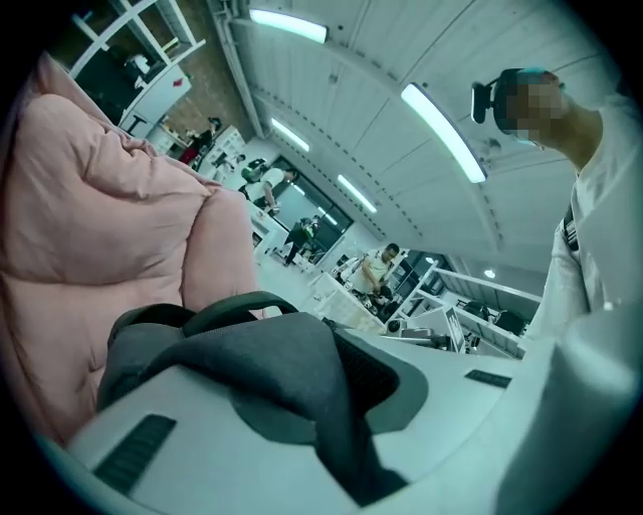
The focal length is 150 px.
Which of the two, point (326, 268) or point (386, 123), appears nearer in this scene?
point (386, 123)

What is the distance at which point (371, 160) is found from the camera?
2656mm

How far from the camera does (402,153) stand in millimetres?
1987

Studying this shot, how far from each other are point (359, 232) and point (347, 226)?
0.423 meters

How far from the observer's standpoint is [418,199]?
2585mm

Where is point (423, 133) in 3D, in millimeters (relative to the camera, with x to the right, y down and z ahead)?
(1286, -1560, 1435)

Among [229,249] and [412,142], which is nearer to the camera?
[229,249]

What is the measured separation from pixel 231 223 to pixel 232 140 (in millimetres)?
4775

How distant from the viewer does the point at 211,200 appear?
0.303 metres

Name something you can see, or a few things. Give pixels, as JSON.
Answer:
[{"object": "grey padded strap", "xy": [291, 371]}]

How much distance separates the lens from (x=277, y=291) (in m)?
2.292

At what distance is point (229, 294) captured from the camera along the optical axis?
312mm

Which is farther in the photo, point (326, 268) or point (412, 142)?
point (326, 268)

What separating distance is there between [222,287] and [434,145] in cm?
252.0

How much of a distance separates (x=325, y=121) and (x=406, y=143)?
172.1 cm

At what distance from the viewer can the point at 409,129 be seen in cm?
153.3

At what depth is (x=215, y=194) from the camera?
311 millimetres

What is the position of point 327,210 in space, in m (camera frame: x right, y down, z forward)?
(0.106, -1.344, 4.579)
